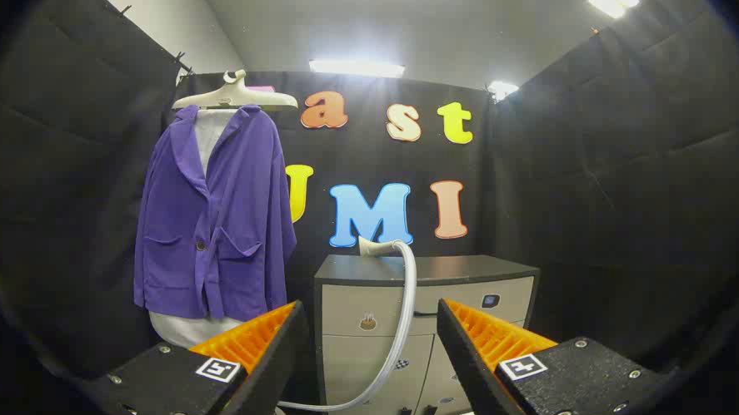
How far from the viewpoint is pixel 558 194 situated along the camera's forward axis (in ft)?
2.752

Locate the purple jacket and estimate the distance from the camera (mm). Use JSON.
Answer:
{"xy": [214, 219], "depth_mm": 516}

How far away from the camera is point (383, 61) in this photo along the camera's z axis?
277.5cm

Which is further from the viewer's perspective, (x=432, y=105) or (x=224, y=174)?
(x=432, y=105)

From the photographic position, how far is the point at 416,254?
113.7cm

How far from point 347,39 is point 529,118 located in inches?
93.16

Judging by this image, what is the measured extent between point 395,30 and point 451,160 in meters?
2.039

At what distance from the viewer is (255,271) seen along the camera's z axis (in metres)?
0.521

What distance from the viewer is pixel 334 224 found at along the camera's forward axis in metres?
1.137

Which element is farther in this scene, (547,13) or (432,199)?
(547,13)

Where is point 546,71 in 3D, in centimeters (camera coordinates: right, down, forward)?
(76.3, -65.5, 84.6)

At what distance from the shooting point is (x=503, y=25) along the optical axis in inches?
72.16

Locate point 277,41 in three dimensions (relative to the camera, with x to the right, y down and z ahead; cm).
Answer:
(-106.2, -213.0, 240.3)

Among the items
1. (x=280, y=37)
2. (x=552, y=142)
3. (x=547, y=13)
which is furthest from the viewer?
(x=280, y=37)

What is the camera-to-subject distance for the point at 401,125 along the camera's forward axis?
1256mm

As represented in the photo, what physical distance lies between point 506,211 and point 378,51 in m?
2.595

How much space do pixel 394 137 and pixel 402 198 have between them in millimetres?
337

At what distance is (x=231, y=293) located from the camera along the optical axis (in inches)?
19.58

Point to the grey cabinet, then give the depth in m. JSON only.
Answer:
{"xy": [425, 344], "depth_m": 0.532}
